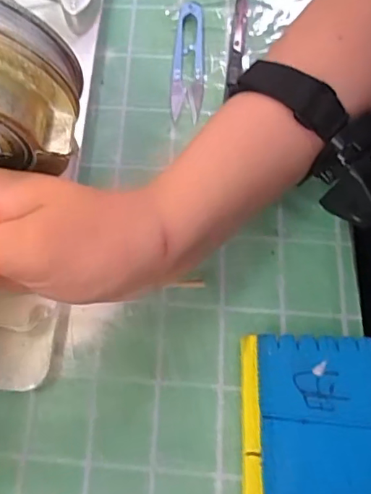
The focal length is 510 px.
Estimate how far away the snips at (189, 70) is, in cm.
39.8
